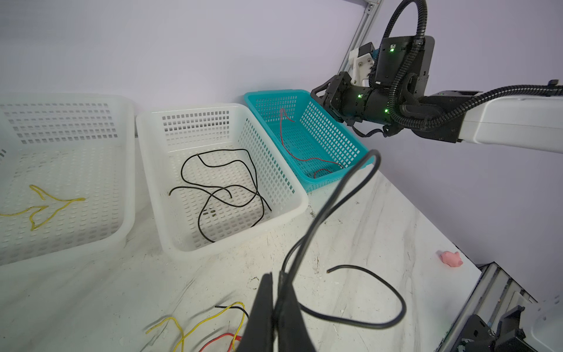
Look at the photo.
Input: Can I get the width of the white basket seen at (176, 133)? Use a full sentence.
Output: In reality, the white basket seen at (176, 133) is 0.263 m wide.
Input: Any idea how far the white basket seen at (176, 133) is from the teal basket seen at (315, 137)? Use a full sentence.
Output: Taking depth into account, the white basket seen at (176, 133) and the teal basket seen at (315, 137) are 0.437 m apart.
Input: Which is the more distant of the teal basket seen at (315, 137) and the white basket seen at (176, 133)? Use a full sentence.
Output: Between the white basket seen at (176, 133) and the teal basket seen at (315, 137), the one that lies farther from the camera is the teal basket.
